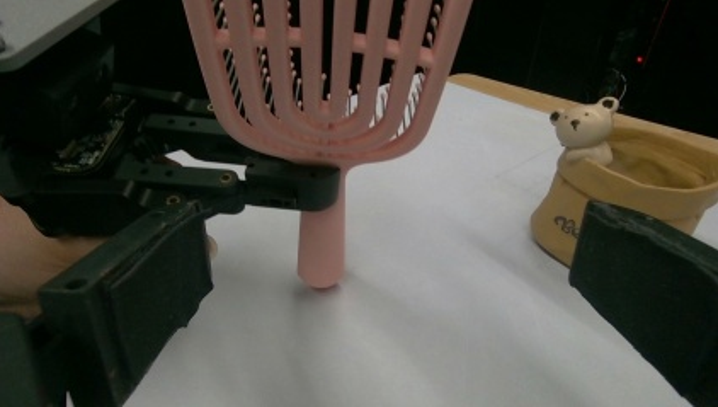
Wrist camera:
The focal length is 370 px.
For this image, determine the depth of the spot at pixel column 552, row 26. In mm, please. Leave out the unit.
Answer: 1303
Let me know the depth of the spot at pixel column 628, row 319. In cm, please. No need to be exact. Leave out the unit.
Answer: 7
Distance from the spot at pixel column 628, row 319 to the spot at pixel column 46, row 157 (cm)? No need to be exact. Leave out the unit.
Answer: 19
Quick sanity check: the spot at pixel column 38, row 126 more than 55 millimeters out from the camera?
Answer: Yes.
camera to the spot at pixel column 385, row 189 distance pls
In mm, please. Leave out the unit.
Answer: 334
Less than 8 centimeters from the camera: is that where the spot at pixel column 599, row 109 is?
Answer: No.
